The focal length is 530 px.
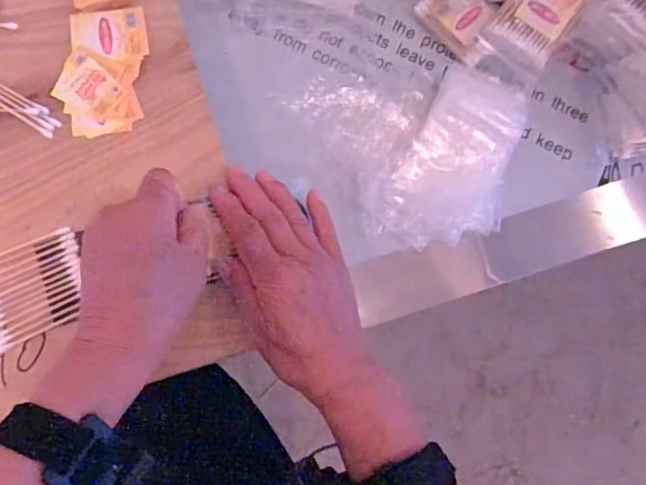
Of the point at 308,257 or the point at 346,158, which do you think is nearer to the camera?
the point at 308,257

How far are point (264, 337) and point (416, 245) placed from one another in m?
0.164

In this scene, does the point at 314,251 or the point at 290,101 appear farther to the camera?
the point at 290,101

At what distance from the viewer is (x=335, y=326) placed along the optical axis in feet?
1.110

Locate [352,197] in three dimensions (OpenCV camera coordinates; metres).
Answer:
(0.022, -0.037, 0.440)

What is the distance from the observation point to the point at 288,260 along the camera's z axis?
13.39 inches

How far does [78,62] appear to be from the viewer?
0.366 meters

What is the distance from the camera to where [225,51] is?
0.443 m

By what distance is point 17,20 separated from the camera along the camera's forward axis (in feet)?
1.203

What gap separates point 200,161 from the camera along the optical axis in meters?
0.376

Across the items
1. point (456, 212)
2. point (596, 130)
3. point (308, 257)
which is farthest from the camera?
point (596, 130)

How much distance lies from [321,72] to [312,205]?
0.135m

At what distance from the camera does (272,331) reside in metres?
0.331

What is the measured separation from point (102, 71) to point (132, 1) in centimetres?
5.8

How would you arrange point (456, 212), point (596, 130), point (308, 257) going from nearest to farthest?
point (308, 257) < point (456, 212) < point (596, 130)

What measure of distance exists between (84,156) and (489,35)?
1.120 feet

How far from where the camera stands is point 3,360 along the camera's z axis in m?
0.331

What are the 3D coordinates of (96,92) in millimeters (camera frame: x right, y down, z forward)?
(-165, -109, 367)

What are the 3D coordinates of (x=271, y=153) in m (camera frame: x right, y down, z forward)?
(-0.044, -0.074, 0.438)

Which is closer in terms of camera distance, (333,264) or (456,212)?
(333,264)

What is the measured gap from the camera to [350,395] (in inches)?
12.66

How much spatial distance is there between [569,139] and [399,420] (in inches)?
12.01

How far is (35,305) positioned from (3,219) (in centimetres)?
6.7
